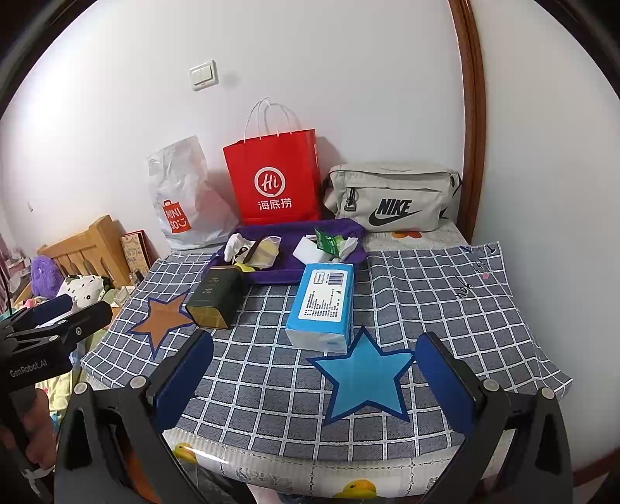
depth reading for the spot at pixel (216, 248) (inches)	26
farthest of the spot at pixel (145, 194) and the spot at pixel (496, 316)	spot at pixel (145, 194)
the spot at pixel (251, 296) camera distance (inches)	19
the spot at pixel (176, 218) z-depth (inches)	23
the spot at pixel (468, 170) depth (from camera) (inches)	24
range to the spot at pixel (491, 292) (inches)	15
